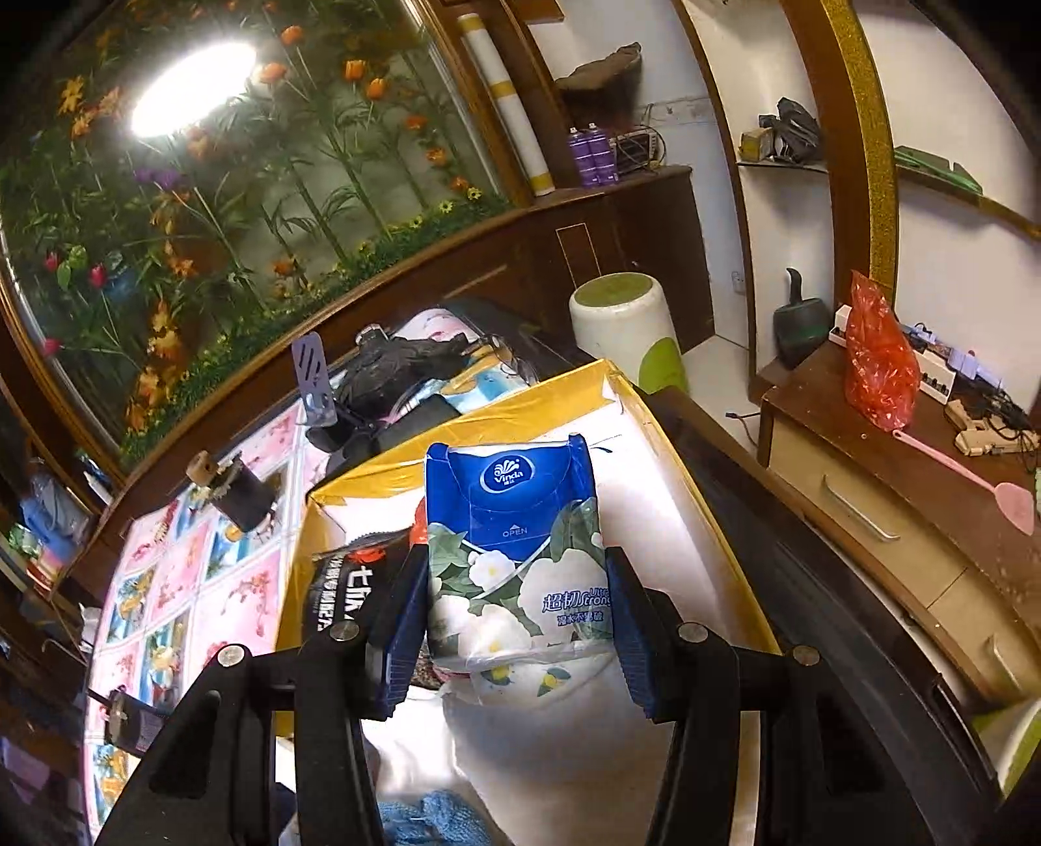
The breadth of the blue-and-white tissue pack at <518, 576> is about 2 in.
